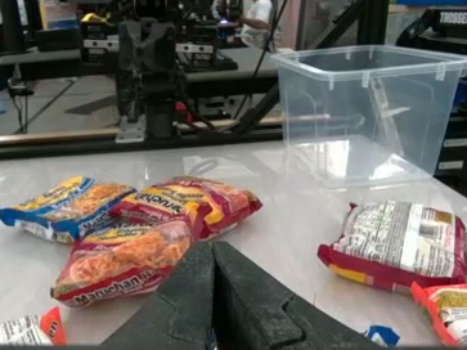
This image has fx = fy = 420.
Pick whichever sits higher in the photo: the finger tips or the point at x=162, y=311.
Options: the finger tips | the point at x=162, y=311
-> the finger tips
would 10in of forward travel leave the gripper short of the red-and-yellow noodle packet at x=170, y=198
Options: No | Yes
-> Yes
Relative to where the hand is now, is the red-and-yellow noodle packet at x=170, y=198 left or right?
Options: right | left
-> left
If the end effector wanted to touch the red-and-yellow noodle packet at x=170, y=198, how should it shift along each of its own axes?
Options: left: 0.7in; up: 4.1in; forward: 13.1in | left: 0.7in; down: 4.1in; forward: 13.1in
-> left: 0.7in; down: 4.1in; forward: 13.1in
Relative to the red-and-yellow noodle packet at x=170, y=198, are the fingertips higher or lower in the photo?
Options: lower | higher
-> lower
